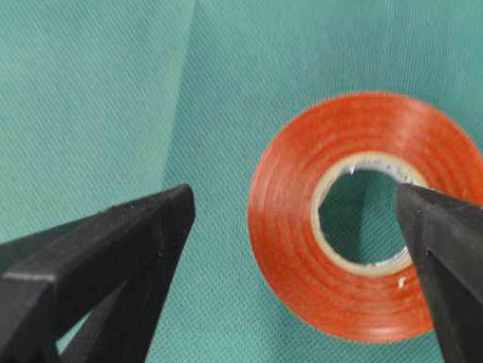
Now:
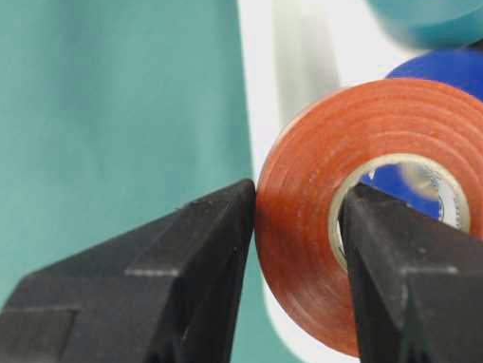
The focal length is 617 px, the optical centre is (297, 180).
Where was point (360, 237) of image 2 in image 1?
on the gripper
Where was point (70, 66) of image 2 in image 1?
out of view
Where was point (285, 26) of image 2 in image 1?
out of view
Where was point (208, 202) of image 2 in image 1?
on the gripper
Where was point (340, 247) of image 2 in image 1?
moved
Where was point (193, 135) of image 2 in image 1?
out of view
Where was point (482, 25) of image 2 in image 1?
out of view
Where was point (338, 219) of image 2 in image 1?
moved
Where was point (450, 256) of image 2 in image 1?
on the gripper
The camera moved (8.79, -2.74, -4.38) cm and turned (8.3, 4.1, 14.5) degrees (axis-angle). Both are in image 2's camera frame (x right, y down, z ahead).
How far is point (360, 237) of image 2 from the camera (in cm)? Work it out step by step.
Match in image 1: it moves with the camera, so can't triangulate
Estimated depth ≈ 12.6 cm
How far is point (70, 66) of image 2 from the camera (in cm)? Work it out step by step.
Match in image 1: out of view, so can't triangulate
Estimated depth ≈ 27.0 cm
